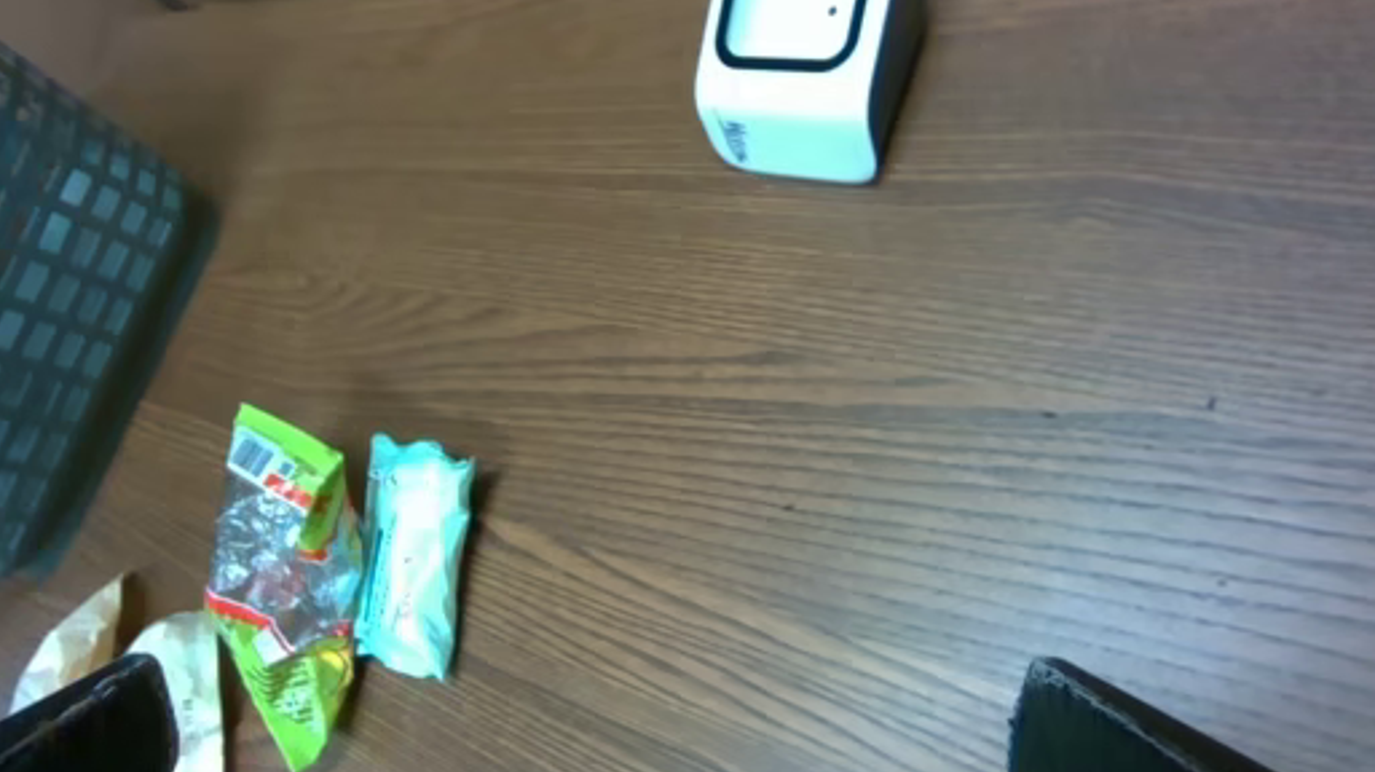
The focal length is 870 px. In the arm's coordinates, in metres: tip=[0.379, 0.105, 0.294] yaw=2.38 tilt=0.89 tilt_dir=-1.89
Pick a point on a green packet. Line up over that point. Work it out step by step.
Green packet: at (288, 545)
Going straight down, the gripper lands at: (947, 706)
Error right in the image ≈ -0.320 m
Error up in the image ≈ 0.080 m
Image right, in the arm's axes = (cos(yaw), sin(yaw)) = (cos(2.38), sin(2.38)) = (-0.724, 0.690)
Image up, in the arm's axes = (-sin(yaw), cos(yaw)) = (-0.690, -0.724)
Move = error right × image right + error up × image up = -0.320 × (-0.724, 0.690) + 0.080 × (-0.690, -0.724) = (0.176, -0.279) m
Target = tip + move = (0.379, 0.105) + (0.176, -0.279) = (0.555, -0.174) m
Distance to move = √(0.176² + (-0.279)²) = 0.330 m
Already lined up (within 0.02 m)? 0.330 ≥ 0.02, so no
